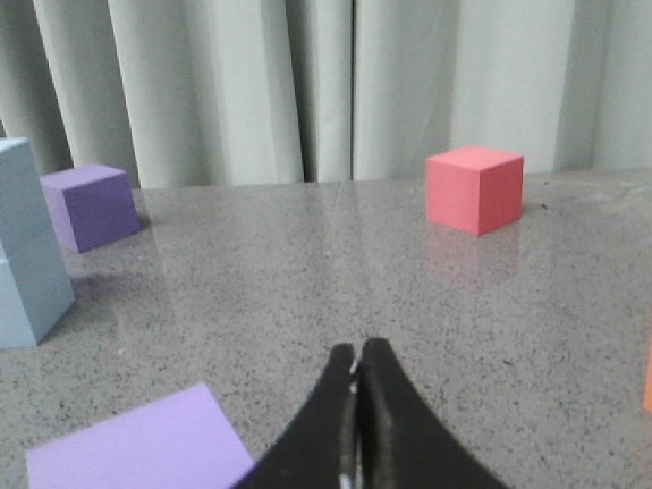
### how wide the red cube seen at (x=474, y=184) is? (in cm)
8.4cm

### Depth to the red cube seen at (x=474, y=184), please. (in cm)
46.7cm

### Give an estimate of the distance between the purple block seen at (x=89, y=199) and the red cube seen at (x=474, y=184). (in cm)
33.3cm

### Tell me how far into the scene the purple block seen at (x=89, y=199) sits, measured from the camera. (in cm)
49.1cm

